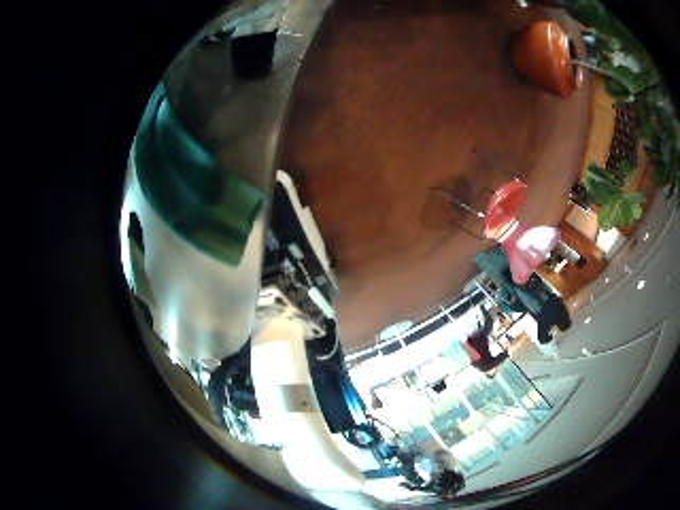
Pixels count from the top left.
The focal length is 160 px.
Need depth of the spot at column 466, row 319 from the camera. approx. 284.0cm
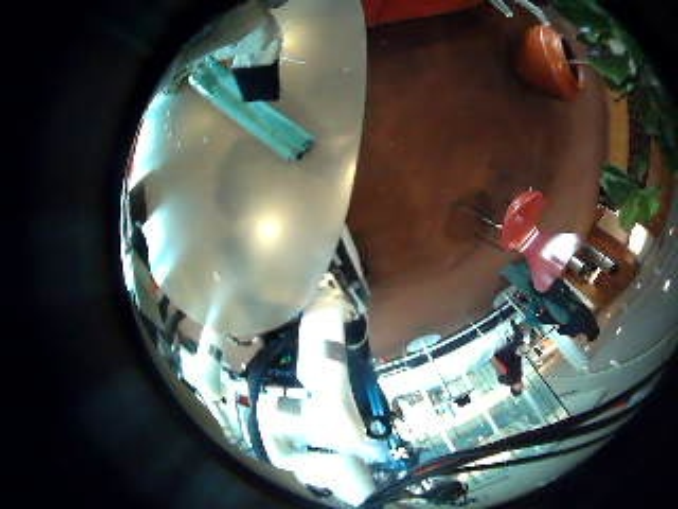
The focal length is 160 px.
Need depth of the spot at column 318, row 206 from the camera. approx. 18.0cm
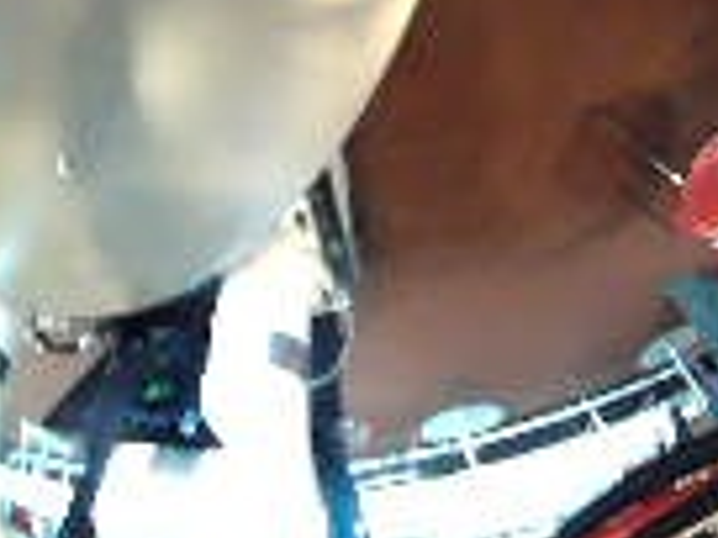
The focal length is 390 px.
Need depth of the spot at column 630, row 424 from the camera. approx. 276.2cm
